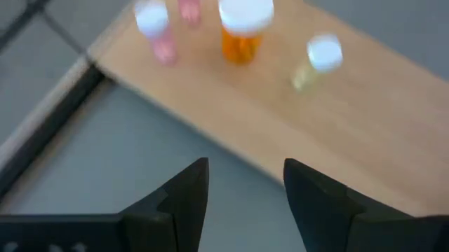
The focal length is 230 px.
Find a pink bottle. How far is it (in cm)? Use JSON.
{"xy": [151, 13], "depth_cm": 18.4}
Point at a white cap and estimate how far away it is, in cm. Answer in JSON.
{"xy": [325, 52], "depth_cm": 18.2}
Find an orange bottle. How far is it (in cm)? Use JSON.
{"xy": [245, 14], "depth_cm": 18.3}
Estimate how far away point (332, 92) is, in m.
0.24
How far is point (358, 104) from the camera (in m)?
0.24
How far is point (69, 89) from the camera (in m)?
0.26
